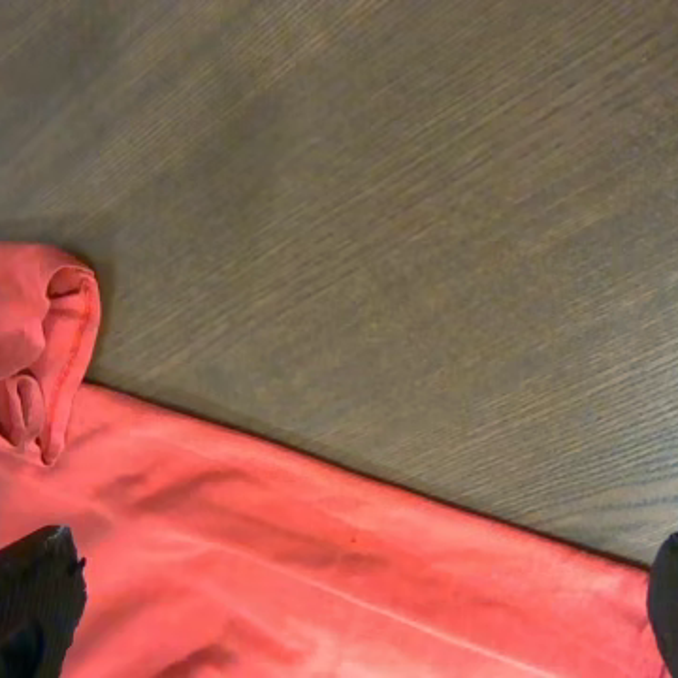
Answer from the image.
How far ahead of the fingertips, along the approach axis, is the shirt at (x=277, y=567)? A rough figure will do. I'd say 0.18 m.
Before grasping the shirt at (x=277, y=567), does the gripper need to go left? Yep.
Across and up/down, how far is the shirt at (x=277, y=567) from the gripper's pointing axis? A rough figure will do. Shift 0.05 m to the left and 0.19 m down.
